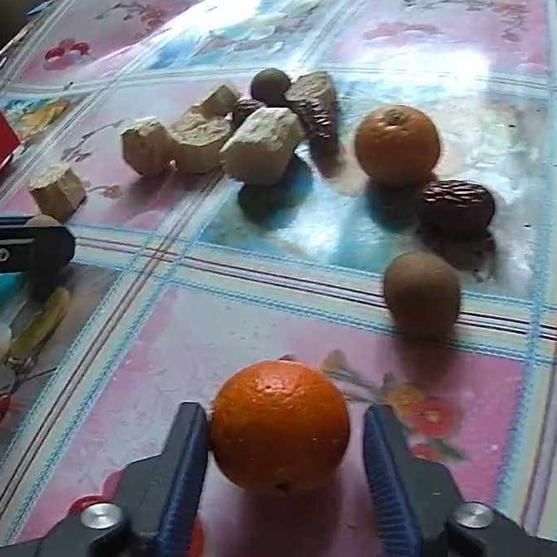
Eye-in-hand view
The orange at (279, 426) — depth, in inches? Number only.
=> 4.2
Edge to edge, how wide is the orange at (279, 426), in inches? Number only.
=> 1.3
